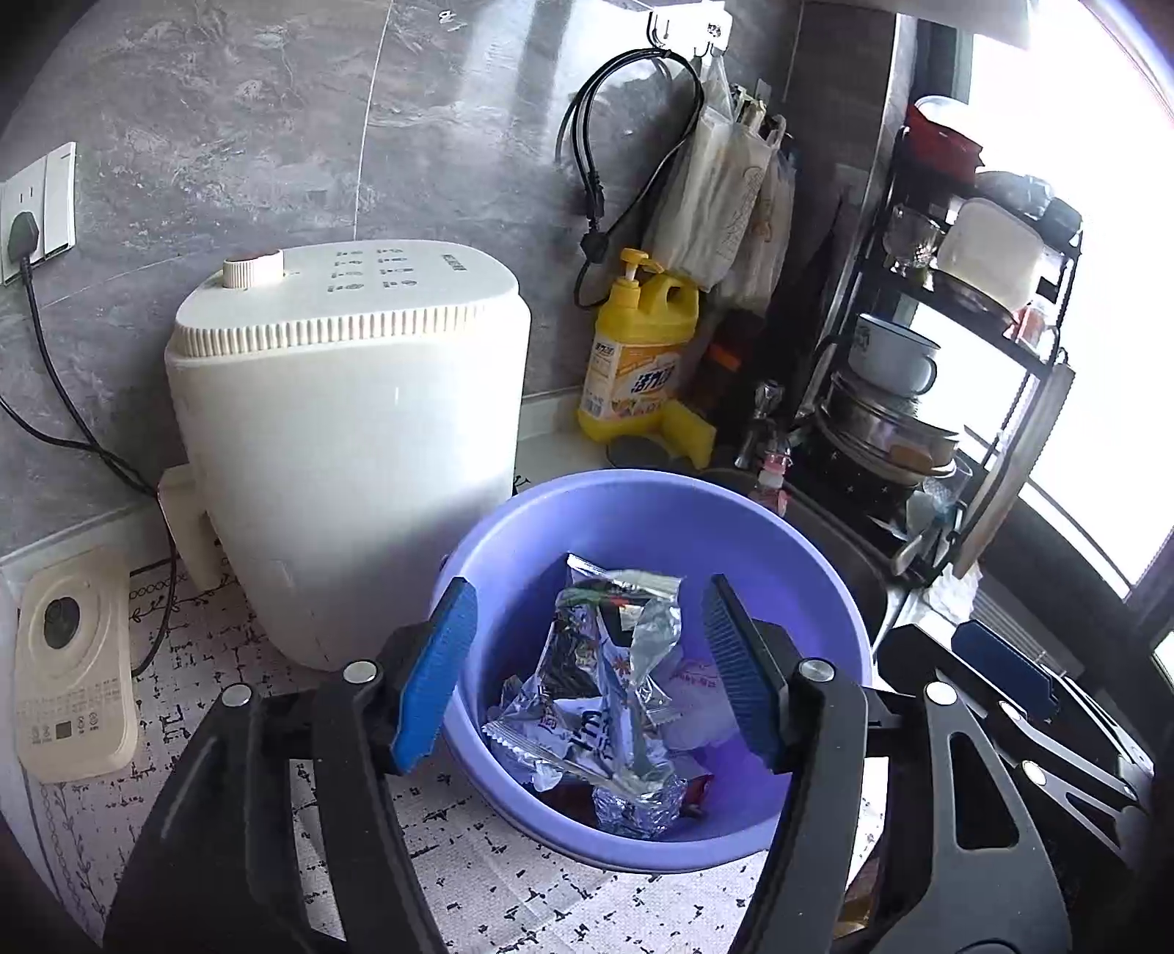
Quick one: the cream air fryer seen at <348, 382> or the yellow detergent bottle seen at <646, 323>, which is farther out from the camera? Format: JSON
=> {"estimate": "yellow detergent bottle"}
Please, the length of the yellow detergent bottle seen at <646, 323>? Give it in mm. Format: JSON
=> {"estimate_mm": 221}
